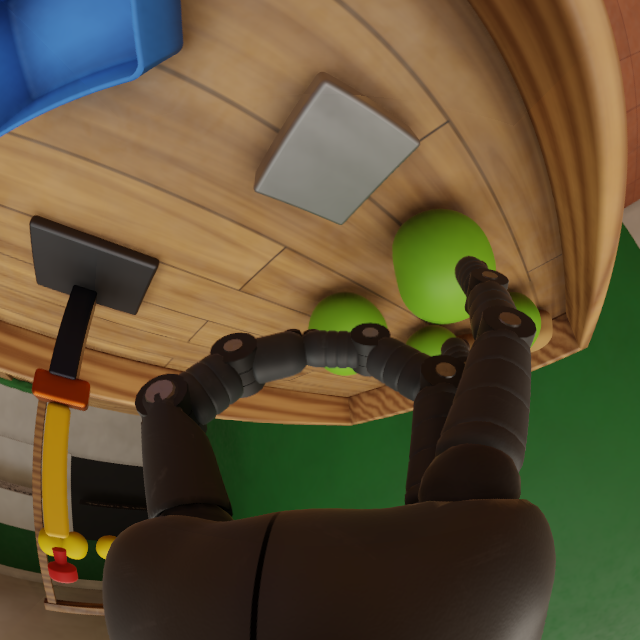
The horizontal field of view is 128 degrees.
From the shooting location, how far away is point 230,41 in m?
0.13

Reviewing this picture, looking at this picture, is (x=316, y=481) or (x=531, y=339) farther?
(x=316, y=481)

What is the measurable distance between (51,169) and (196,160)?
0.574 feet

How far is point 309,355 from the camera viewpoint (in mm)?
112

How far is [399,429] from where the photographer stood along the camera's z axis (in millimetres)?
1292

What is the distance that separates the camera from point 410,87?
178 mm

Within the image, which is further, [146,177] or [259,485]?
[259,485]

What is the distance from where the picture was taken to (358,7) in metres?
0.12

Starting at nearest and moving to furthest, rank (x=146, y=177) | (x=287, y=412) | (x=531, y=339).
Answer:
(x=531, y=339)
(x=146, y=177)
(x=287, y=412)

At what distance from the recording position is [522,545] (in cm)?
2.2

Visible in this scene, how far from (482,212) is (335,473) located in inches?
61.54

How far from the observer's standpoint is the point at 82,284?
329mm

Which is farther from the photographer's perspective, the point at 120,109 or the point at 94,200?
the point at 94,200

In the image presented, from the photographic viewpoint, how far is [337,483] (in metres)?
1.46

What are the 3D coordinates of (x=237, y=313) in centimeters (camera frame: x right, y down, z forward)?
(-14.4, -1.1, 48.9)

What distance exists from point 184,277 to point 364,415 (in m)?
0.90

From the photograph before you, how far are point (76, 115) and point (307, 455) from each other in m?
1.87

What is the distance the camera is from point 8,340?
39.5 centimetres

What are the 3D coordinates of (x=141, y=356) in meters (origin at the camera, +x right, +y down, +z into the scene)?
(-0.455, 0.093, 0.632)

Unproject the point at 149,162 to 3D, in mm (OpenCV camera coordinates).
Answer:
(-165, -152, 215)

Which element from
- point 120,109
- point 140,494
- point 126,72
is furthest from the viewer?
point 140,494

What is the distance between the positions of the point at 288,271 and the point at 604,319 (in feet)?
3.84

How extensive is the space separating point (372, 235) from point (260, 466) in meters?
2.16
